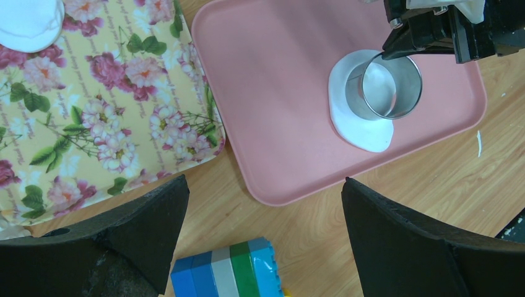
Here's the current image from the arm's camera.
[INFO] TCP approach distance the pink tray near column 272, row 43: 19.0 cm.
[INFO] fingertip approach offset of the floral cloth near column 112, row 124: 10.5 cm.
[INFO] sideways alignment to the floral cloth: 15.3 cm to the left.
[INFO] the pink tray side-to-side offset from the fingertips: 0.6 cm to the right.
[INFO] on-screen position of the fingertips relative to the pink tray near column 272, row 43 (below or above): Below.
